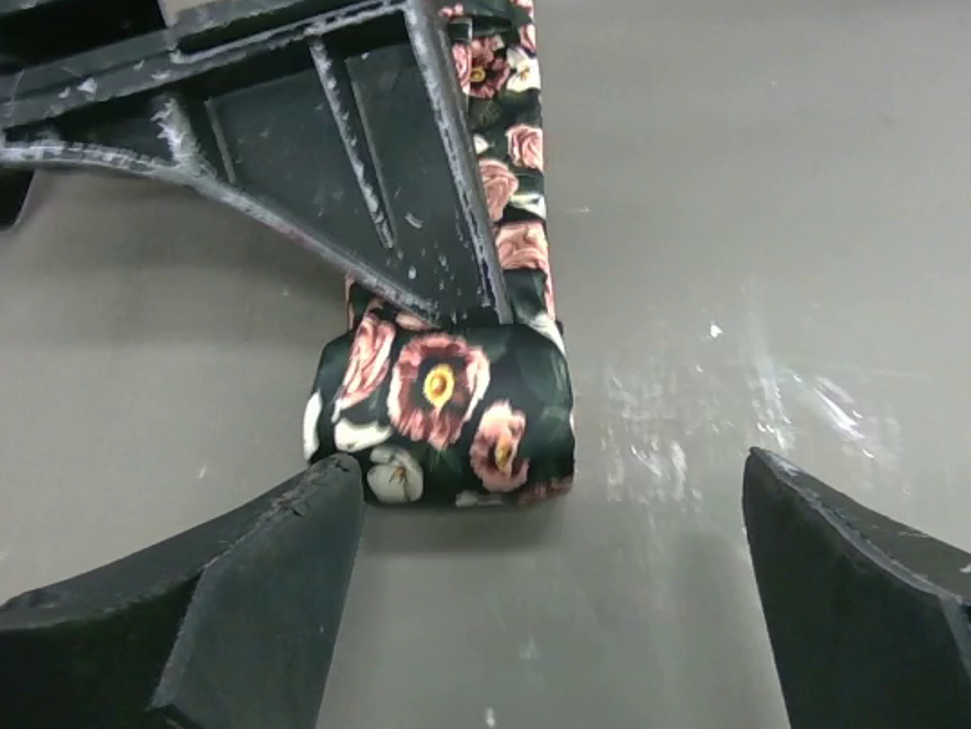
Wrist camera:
the small coil at (440, 415) lateral offset from jaws: left: 22 millimetres
